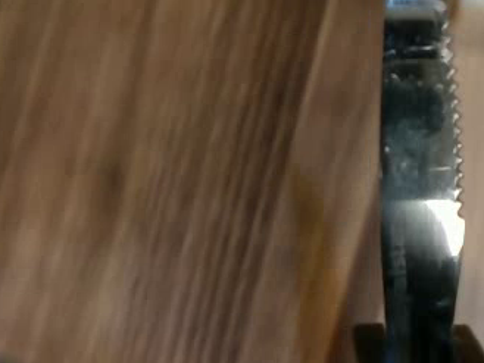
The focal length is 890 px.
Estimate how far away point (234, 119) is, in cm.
38.1
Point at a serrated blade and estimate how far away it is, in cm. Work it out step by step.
Location: (421, 177)
Edge pixels: (381, 131), (458, 131)
Span in the image = 458 - 381 = 77 px
True span ≈ 1.4 cm
Distance from the camera = focal length * true span / span in the image = 890 * 1.4 / 77 = 16.2 cm
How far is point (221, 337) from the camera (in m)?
0.369
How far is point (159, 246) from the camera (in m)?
0.380
